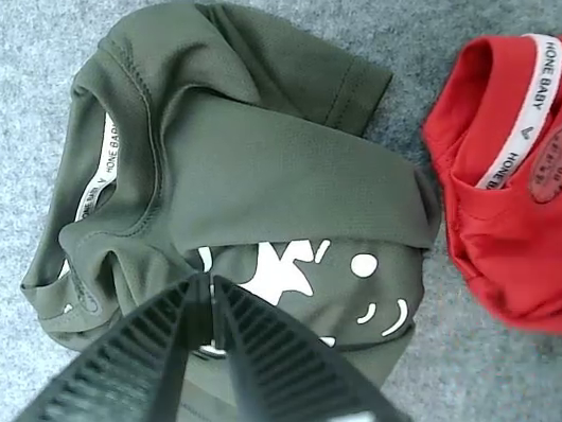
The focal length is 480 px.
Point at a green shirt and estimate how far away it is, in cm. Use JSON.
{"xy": [251, 152], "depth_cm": 19.7}
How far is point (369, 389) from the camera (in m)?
0.086
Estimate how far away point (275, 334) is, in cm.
10.3
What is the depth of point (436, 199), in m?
0.206
